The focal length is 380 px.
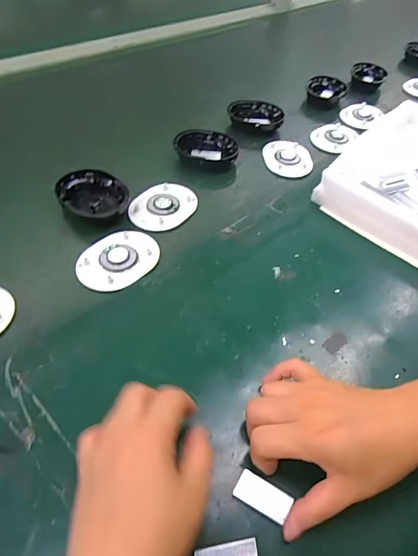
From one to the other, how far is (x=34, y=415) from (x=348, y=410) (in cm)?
24.6

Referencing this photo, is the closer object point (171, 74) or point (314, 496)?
point (314, 496)

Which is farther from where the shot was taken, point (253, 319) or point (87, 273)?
point (87, 273)

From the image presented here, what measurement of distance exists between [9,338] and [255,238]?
10.64 inches

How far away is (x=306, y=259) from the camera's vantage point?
43.3 centimetres

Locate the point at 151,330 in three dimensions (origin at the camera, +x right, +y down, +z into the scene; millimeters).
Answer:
(-54, 52, 374)

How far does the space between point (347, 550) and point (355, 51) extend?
51.47 inches

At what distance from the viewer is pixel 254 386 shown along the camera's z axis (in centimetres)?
33.3

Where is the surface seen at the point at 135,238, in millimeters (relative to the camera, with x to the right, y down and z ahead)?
(-81, -44, 445)

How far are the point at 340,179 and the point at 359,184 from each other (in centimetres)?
3.1

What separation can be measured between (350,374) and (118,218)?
1.029 feet

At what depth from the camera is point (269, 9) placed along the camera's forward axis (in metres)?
0.945

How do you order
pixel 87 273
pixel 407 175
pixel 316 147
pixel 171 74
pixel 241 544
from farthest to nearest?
pixel 171 74 > pixel 316 147 > pixel 407 175 > pixel 87 273 > pixel 241 544

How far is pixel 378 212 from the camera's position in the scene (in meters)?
0.443

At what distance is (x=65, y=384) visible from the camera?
1.099 feet

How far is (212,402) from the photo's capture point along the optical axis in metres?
0.327

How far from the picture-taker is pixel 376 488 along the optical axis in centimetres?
24.1

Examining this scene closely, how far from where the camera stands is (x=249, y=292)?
1.306ft

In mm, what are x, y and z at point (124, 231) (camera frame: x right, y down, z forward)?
(-94, -53, 451)

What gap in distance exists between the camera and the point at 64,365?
346 mm

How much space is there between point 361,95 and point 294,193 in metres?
0.344

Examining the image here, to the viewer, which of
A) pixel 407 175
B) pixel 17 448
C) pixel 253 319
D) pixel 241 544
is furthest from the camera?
pixel 407 175
